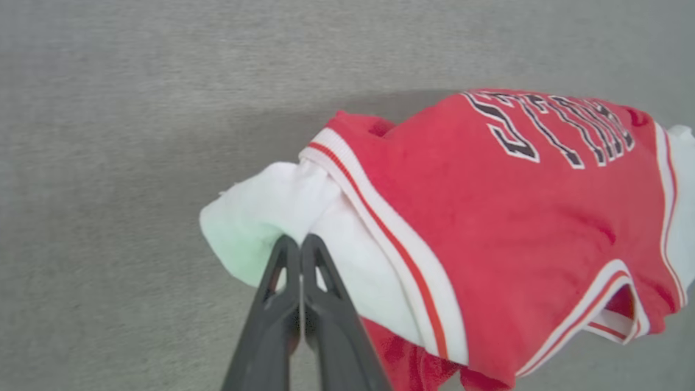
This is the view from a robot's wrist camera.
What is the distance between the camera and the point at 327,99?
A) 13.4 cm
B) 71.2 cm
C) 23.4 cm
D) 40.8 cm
C)
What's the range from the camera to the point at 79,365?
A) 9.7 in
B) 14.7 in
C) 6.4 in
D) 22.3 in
C)
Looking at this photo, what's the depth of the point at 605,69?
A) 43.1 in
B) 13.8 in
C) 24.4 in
B)
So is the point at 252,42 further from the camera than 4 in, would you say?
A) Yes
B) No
A)
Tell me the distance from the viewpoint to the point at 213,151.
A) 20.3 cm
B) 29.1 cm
A)
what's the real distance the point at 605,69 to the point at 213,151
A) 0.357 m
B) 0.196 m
A)
